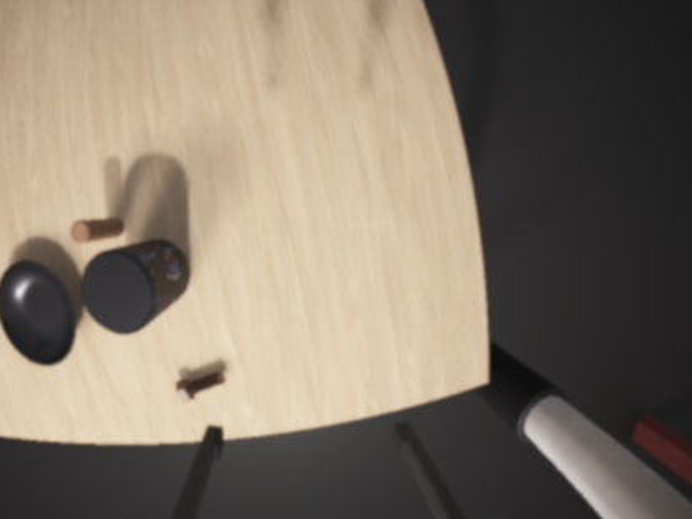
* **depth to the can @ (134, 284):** 252 millimetres
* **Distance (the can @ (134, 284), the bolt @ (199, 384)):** 163 millimetres
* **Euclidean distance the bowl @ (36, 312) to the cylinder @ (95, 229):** 189 millimetres
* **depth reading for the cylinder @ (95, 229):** 280 millimetres
